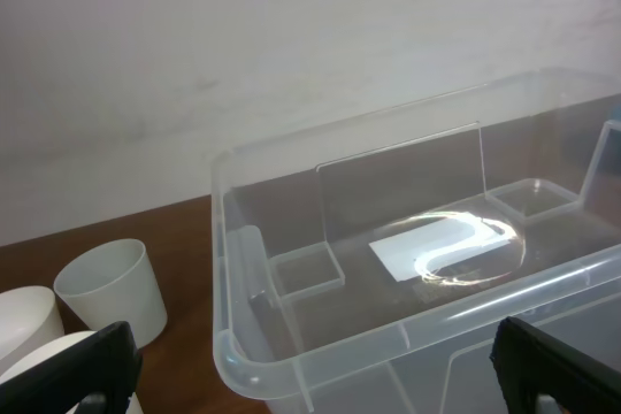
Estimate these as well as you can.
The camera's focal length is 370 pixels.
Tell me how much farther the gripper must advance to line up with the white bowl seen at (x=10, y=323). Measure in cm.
21.1
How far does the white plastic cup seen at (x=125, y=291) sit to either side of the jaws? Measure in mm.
160 to the left
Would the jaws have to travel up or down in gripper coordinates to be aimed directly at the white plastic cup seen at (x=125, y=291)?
down
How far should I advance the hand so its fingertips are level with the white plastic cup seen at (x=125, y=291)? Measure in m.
0.174
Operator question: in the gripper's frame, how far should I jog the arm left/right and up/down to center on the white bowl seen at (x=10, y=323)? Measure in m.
0.311 to the left, 0.196 down
